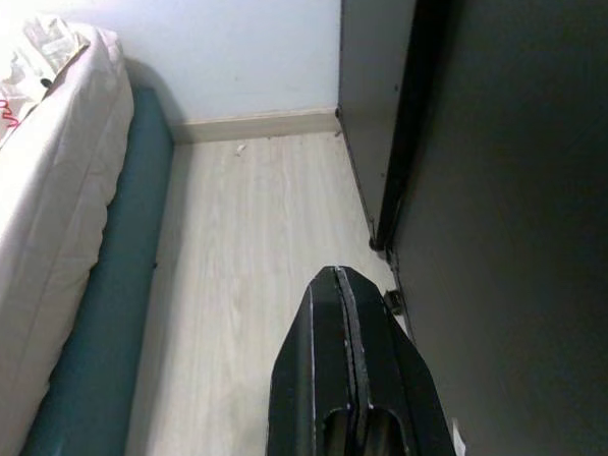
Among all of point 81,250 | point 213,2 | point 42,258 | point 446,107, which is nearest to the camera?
point 446,107

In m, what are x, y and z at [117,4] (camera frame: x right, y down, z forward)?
(-0.406, -0.488, 0.921)

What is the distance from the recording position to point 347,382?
2.73 inches

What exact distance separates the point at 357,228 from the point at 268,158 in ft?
1.146

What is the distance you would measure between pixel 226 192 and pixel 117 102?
349mm

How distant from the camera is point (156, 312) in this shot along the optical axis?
3.003 ft

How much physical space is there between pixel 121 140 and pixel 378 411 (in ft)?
3.028

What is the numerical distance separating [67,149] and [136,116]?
328 millimetres

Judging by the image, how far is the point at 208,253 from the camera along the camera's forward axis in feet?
3.297

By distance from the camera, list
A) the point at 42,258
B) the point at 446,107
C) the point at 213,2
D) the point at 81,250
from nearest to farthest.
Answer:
the point at 446,107
the point at 42,258
the point at 81,250
the point at 213,2

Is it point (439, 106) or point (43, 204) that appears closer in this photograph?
point (439, 106)

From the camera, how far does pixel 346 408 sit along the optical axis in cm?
6.6

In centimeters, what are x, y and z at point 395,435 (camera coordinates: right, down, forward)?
(1.4, 3.3, 6.7)

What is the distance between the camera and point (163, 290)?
3.110ft

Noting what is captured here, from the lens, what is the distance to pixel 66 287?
0.633 meters

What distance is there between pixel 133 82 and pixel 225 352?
715 millimetres

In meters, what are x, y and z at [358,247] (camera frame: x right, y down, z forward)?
(0.129, 0.048, 0.994)

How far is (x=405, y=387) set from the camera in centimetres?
7.2

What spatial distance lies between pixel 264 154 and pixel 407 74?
709 mm

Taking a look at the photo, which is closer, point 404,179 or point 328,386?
point 328,386

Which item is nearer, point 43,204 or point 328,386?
point 328,386

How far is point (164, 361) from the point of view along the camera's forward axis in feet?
2.774

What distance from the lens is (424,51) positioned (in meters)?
0.509
